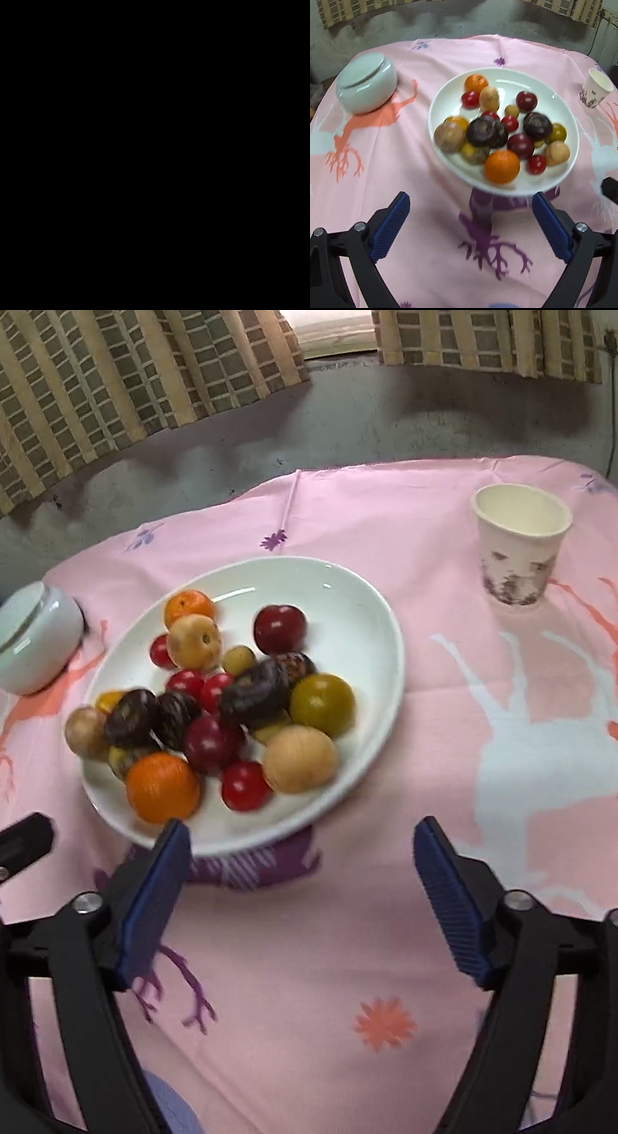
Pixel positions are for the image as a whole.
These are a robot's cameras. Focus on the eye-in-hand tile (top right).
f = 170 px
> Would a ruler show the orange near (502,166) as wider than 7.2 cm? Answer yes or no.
no
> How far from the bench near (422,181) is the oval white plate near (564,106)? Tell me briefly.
Around 28.6 cm.
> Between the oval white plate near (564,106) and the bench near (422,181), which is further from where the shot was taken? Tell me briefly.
I think the oval white plate.
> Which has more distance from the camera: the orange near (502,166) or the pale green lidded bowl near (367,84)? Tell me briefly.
The pale green lidded bowl is further away.
